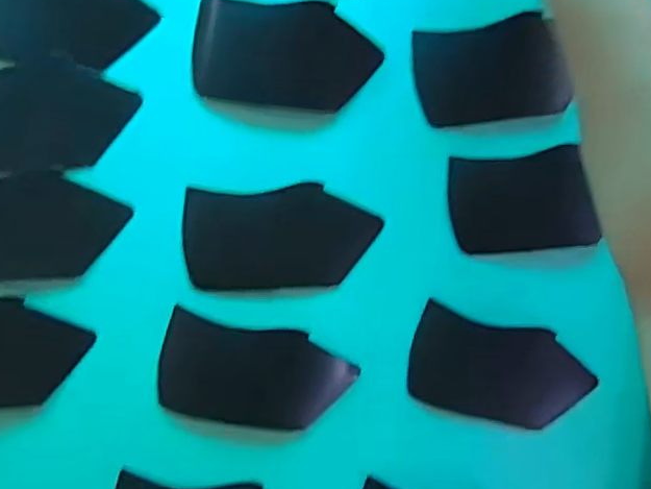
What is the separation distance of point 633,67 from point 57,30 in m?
0.360

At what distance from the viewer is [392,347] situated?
467 mm

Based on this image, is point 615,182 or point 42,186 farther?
point 42,186

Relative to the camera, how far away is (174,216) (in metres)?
0.469

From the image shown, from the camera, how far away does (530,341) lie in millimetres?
457

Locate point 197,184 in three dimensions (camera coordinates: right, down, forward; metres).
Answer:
(-0.082, -0.042, 0.467)

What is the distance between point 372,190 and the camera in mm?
463

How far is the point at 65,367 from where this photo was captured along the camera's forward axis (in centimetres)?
47.3

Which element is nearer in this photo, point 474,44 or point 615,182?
point 615,182

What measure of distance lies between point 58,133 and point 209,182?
0.333 ft

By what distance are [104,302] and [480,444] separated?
27.3 centimetres

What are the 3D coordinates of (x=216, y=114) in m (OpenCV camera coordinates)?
(-0.071, -0.089, 0.467)

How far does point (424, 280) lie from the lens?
1.518 ft

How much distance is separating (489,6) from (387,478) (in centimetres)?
33.3

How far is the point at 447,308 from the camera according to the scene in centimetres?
46.2

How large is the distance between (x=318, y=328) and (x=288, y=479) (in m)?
0.103

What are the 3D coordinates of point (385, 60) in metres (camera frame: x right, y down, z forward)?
(0.044, -0.128, 0.459)

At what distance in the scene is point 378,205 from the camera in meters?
0.464

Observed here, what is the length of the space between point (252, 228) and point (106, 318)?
0.364ft

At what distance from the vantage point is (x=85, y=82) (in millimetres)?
467
